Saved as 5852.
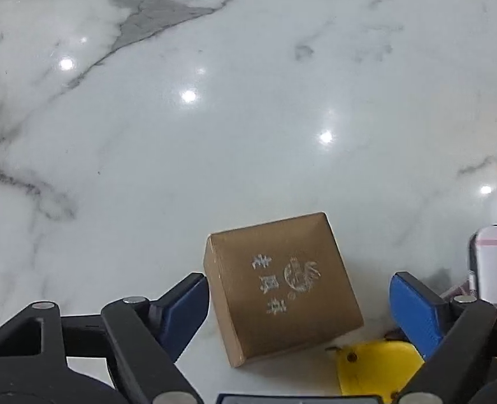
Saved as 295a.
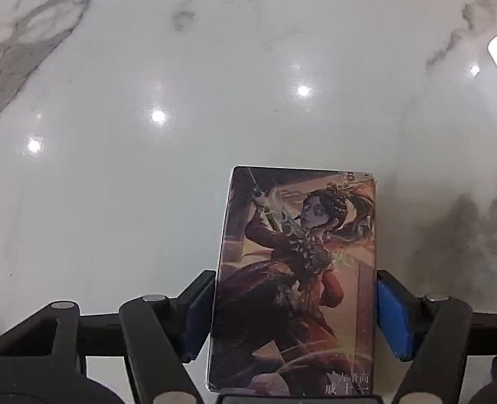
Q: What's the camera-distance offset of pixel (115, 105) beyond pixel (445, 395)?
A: roughly 15.5 cm
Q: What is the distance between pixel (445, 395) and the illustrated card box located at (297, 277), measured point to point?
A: roughly 7.9 cm
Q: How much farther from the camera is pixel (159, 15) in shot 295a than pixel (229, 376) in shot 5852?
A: 4.7 cm
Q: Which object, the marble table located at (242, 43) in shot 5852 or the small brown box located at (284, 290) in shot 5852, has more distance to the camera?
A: the marble table
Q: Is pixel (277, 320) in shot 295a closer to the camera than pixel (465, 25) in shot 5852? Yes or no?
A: yes
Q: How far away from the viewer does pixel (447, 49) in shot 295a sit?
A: roughly 20.9 cm
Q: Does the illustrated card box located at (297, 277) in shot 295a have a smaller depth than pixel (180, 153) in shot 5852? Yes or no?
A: yes
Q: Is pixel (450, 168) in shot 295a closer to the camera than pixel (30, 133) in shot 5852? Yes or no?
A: yes
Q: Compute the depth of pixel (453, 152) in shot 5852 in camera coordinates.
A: roughly 28.1 cm
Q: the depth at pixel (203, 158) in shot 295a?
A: roughly 19.3 cm
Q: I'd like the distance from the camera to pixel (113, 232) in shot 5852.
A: roughly 21.8 cm
